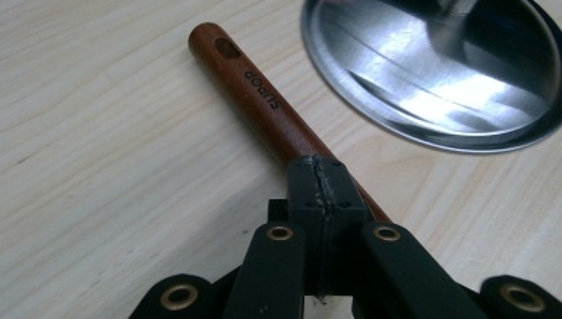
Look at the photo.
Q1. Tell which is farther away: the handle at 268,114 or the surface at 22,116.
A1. the surface at 22,116

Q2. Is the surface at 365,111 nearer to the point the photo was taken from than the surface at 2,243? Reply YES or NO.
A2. NO

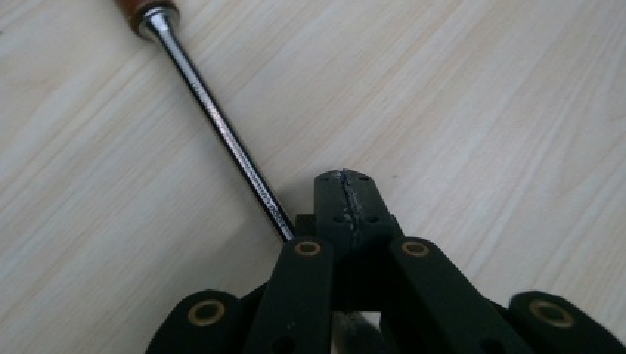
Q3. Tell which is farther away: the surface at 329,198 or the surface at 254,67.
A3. the surface at 254,67

